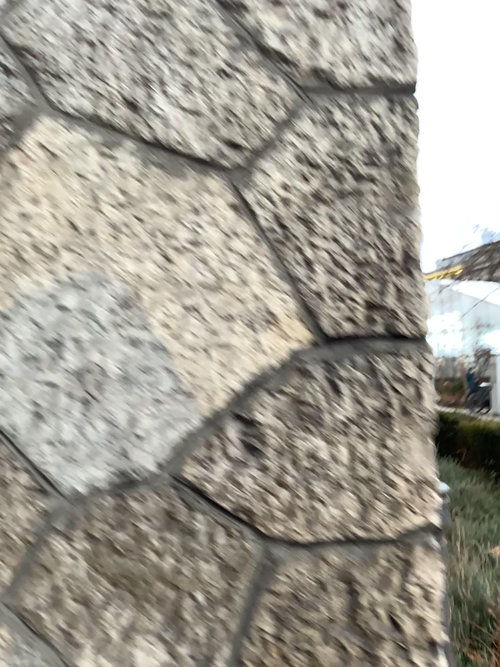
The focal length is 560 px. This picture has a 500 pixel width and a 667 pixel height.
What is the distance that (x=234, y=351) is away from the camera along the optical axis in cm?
90

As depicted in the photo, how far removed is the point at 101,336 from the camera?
89cm

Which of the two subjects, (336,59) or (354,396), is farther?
(336,59)

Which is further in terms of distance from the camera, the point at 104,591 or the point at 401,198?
the point at 401,198

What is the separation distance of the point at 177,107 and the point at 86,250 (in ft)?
0.93

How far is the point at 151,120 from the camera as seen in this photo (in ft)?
3.06

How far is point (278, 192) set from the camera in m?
0.92

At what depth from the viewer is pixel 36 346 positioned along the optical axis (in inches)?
35.2

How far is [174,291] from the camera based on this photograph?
903 mm

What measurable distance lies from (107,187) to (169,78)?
21 cm

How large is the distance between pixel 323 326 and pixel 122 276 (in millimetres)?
336

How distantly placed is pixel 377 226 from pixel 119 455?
560mm

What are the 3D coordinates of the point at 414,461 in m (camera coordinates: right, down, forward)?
(0.26, 0.22, 0.89)

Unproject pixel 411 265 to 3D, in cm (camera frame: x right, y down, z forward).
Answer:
(27, -10, 92)

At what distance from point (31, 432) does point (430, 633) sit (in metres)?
0.70

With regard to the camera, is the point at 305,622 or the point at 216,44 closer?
the point at 305,622

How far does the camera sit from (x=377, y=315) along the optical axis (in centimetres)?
91

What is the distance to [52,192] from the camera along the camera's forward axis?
0.92 metres

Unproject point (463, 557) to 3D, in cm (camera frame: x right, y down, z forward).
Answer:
(105, 114, 273)

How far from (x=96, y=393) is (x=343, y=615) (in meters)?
0.52

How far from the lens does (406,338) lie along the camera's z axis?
916 millimetres
